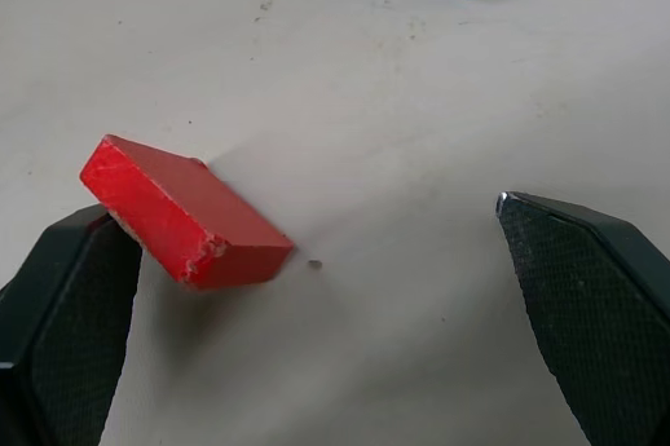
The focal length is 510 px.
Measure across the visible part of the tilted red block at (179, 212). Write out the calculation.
Actual size ≈ 3.5 cm
Opposite edges: (100, 144), (259, 282)
Apparent size = sqrt((259 - 100)^2 + (282 - 144)^2) = 211 px
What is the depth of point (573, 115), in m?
0.115
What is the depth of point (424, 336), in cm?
9.5
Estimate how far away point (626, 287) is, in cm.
6.5
